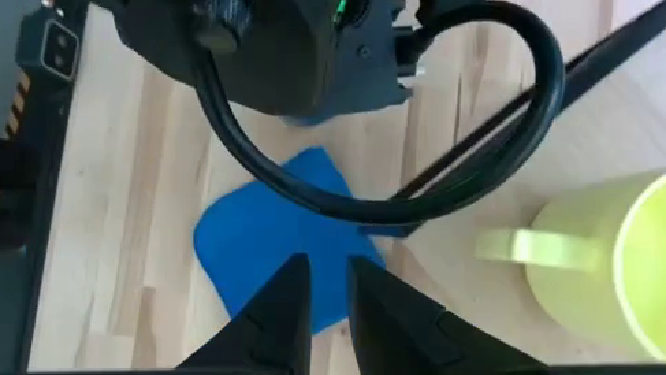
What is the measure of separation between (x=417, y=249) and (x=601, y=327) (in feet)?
0.316

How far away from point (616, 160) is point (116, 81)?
0.405 metres

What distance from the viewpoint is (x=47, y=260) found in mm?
391

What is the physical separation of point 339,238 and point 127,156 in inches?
8.34

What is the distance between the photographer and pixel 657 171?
0.601 feet

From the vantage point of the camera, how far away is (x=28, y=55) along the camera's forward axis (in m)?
0.357

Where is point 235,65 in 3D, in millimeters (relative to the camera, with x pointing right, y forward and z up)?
(-30, 133, 37)

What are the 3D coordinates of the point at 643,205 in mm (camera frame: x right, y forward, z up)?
(156, 236, -9)

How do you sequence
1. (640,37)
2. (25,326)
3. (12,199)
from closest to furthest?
(640,37), (25,326), (12,199)

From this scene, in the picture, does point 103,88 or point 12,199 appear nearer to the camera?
point 103,88

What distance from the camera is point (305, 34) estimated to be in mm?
108

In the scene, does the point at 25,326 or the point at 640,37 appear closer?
the point at 640,37

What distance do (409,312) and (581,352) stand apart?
9.06 inches

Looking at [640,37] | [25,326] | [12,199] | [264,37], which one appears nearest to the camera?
[264,37]

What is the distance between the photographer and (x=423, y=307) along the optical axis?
0.261 ft

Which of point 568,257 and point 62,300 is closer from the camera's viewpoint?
point 568,257

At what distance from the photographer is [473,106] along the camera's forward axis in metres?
0.423

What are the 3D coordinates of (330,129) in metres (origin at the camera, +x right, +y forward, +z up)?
(-0.004, 0.416, 0.054)

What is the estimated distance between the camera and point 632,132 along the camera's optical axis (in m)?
0.271

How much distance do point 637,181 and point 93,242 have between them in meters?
0.405

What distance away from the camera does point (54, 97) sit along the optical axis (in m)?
0.405

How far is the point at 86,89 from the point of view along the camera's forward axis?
40.9 centimetres

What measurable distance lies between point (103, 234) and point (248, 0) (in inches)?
14.26
